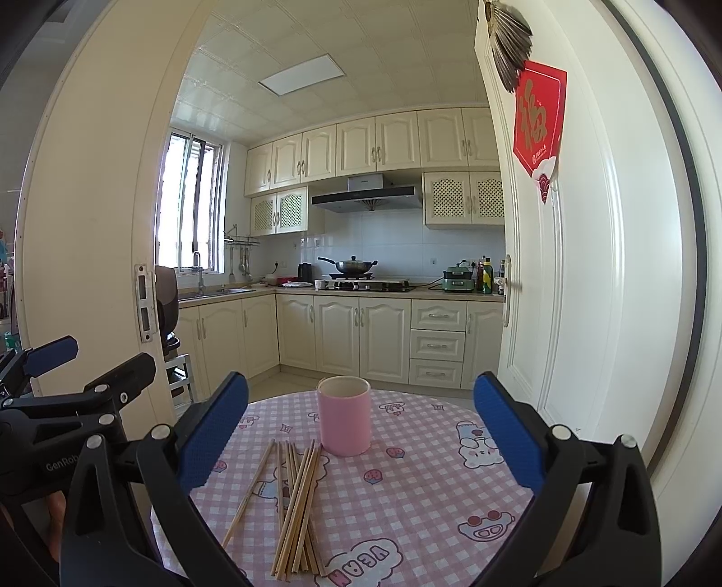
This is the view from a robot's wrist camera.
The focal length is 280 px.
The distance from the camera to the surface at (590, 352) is 0.35 m.
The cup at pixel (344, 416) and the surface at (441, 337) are 1.65 m apart.
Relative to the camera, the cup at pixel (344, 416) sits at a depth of 0.37 m.
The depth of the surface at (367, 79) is 1.57 m.
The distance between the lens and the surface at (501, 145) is 0.80 m.
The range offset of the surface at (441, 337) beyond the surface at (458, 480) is 1.60 m.
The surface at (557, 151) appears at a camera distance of 0.41 m.
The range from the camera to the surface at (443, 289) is 2.03 m.
